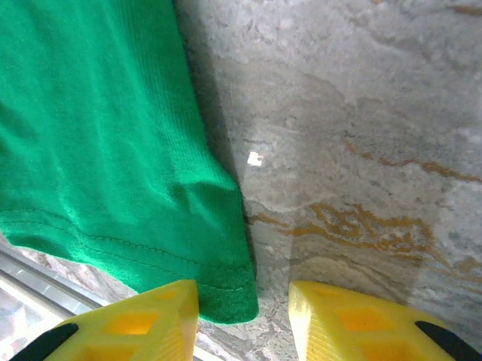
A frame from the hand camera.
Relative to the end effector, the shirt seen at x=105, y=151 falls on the left.
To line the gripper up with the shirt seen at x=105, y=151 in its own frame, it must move forty millimetres up.
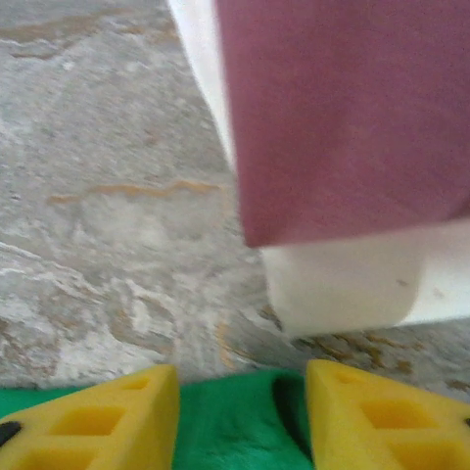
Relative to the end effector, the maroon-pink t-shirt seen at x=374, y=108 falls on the right.
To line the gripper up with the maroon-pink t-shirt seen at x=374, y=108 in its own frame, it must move sixty-five millimetres up.
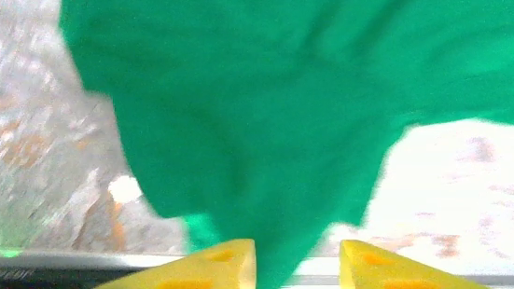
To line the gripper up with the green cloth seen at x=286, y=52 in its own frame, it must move fourteen millimetres up.
